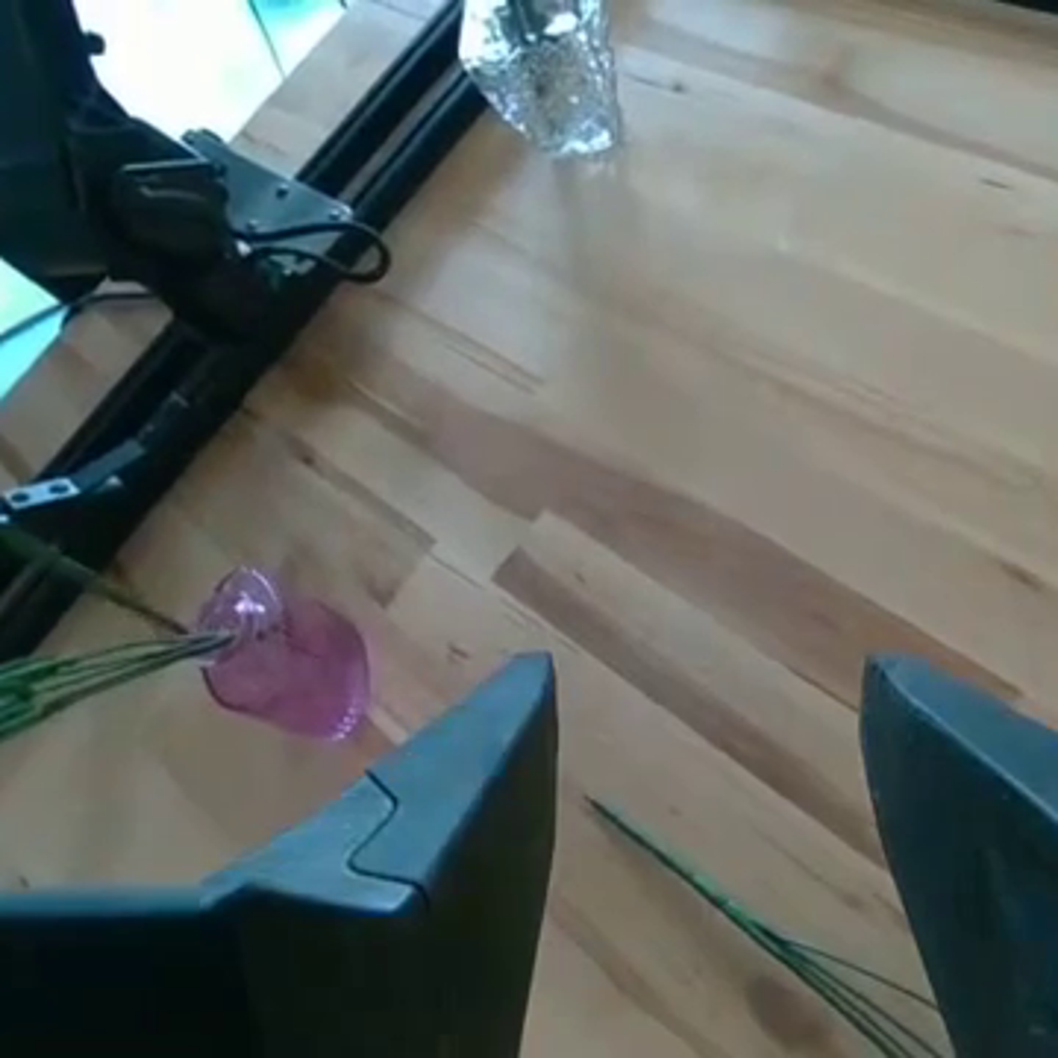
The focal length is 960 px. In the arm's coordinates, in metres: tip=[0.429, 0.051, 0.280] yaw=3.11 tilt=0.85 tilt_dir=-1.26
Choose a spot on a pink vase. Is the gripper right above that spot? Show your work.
Pink vase: at (286, 662)
Going straight down, the gripper lands at: (943, 876)
Gap right in the picture ≈ -0.264 m
Gap up in the picture ≈ 0.091 m
Picture right, in the arm's axes = (cos(yaw), sin(yaw)) = (cos(3.11), sin(3.11)) = (-1.000, 0.032)
Picture up, in the arm's axes = (-sin(yaw), cos(yaw)) = (-0.032, -1.000)
Move = gap right * picture right + gap up * picture up = -0.264 * (-1.000, 0.032) + 0.091 * (-0.032, -1.000) = (0.261, -0.099) m
Target = tip + move = (0.429, 0.051) + (0.261, -0.099) = (0.690, -0.048) m
Distance to move = sqrt(0.261^2 + (-0.099)^2) = 0.279 m
Lined up (within 0.02 m)? 0.279 >= 0.02, so no
